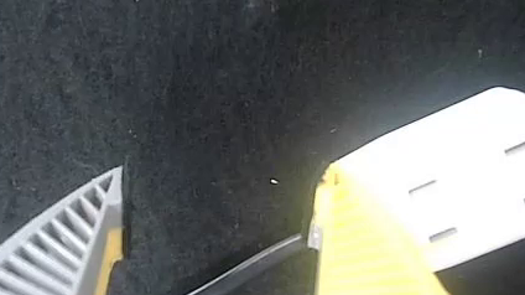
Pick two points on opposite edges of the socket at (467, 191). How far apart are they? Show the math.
True size ~ 3.2 cm
Edges: (436, 113), (491, 251)
Size in pixels = sqrt((491 - 436)**2 + (251 - 113)**2) = 149 px
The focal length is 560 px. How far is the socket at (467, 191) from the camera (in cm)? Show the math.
Distance from the camera = focal length * true size / size in pixels = 560 * 3.2 / 149 = 12.0 cm
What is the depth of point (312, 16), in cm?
14.2
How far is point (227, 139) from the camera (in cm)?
14.5
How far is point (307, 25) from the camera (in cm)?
14.2
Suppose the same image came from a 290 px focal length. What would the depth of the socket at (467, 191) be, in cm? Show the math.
Distance from the camera = focal length * true size / size in pixels = 290 * 3.2 / 149 = 6.2 cm
